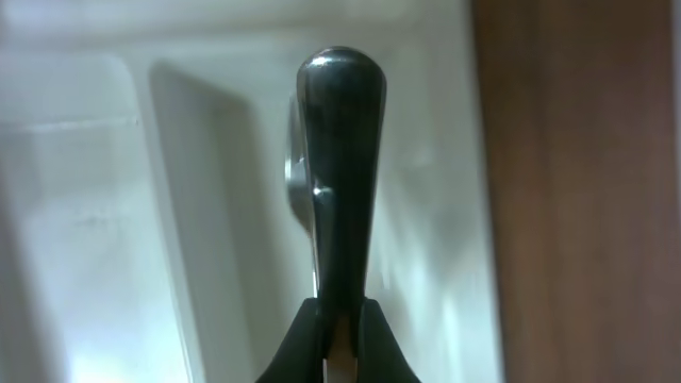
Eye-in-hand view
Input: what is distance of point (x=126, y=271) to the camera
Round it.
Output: Depth: 6 in.
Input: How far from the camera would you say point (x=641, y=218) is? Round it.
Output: Its depth is about 9 in.
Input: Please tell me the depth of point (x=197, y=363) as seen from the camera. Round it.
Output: About 6 in.
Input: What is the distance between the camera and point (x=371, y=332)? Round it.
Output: About 3 in from the camera.
